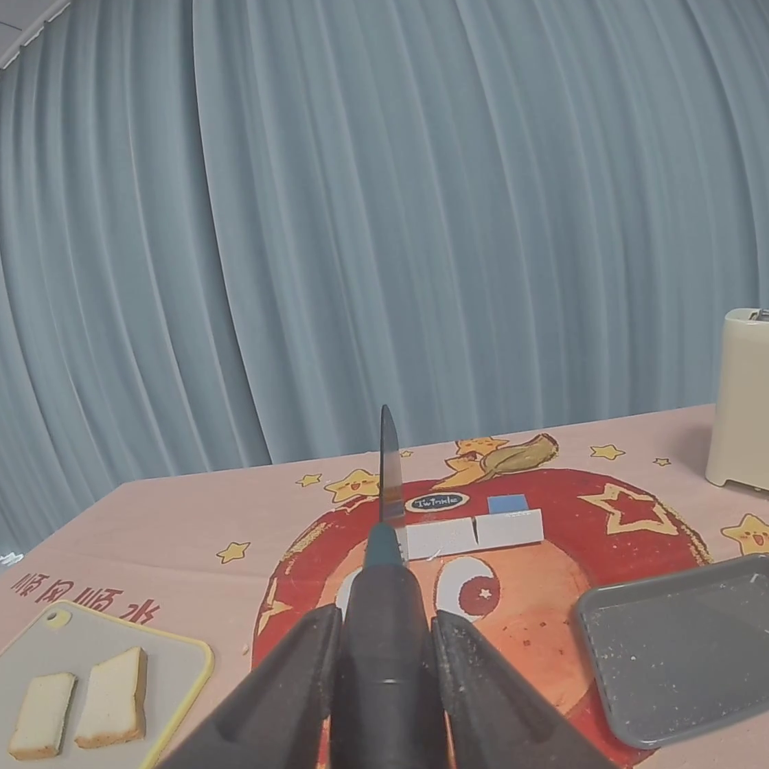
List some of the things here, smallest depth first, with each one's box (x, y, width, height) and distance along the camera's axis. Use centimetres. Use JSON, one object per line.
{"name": "white rectangular block", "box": [475, 509, 69, 41], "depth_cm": 27.7}
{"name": "white rectangular block", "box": [405, 518, 72, 42], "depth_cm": 28.7}

